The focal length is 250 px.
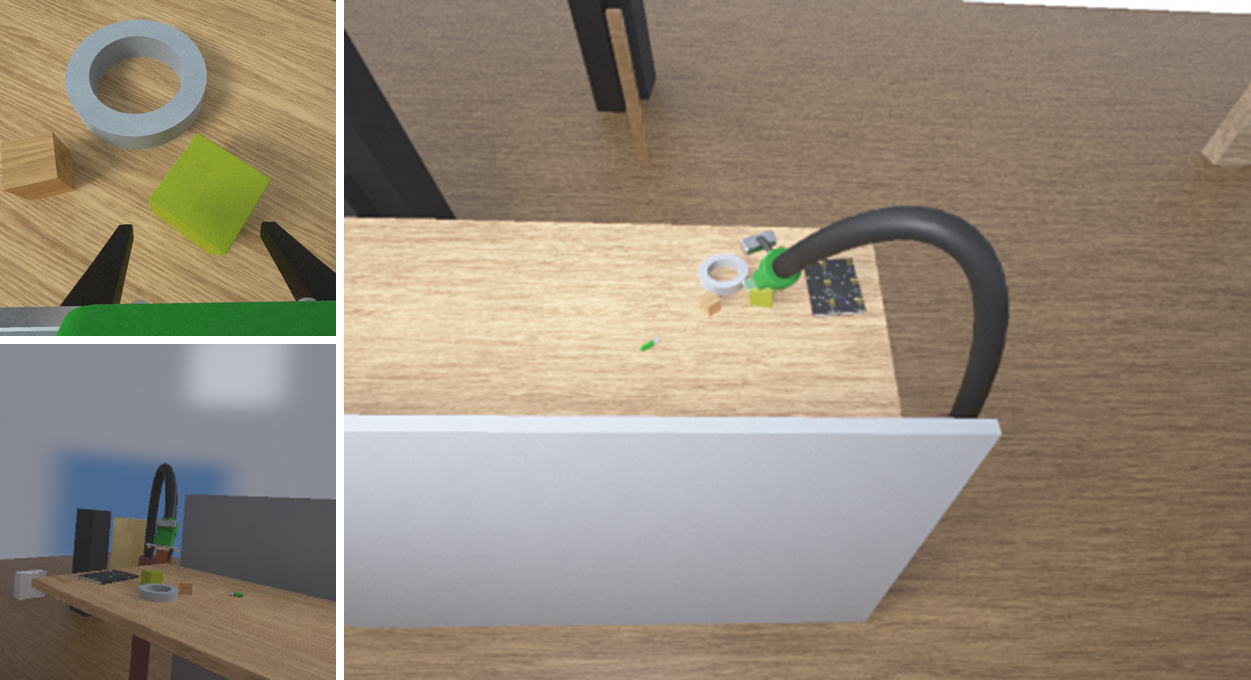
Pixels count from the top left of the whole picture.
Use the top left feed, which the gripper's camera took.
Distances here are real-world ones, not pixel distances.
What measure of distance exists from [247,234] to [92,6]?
26.5 cm

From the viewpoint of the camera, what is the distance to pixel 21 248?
0.181 m

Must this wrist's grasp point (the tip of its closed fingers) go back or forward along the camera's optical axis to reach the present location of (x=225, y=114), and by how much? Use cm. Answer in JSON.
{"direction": "forward", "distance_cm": 11.5}

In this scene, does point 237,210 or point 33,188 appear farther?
point 33,188

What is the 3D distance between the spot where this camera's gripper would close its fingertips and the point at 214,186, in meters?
0.046

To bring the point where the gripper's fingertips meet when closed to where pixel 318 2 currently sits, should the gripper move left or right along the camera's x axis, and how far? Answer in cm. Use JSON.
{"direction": "right", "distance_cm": 14.5}

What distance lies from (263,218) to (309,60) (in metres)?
0.160

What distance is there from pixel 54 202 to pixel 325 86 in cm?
25.3

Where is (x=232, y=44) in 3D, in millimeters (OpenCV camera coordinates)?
(62, -120, 243)

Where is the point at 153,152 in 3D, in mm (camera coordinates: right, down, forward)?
(-12, -13, 206)

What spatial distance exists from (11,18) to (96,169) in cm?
18.7

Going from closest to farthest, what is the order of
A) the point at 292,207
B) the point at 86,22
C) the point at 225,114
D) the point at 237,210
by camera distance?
the point at 237,210, the point at 292,207, the point at 225,114, the point at 86,22

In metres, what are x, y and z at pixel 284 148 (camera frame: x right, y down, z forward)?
(0.096, -0.016, 0.208)

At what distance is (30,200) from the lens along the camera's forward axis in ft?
0.626

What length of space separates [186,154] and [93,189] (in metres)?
0.087

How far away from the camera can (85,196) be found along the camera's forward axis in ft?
0.636

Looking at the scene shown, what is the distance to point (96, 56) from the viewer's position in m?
0.208

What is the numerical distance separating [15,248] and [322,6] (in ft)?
1.180

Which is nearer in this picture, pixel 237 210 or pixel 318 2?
pixel 237 210

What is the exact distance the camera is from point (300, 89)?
0.227 metres

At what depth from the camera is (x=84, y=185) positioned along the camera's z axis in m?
0.197

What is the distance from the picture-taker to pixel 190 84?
0.653 feet

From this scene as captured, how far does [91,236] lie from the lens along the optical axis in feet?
0.605

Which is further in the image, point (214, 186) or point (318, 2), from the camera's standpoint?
point (318, 2)

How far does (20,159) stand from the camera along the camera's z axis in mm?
167

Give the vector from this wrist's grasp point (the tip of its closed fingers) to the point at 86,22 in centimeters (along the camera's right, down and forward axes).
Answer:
(-9.3, -17.1, 14.7)

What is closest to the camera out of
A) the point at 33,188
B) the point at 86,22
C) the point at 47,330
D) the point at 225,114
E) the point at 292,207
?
the point at 47,330
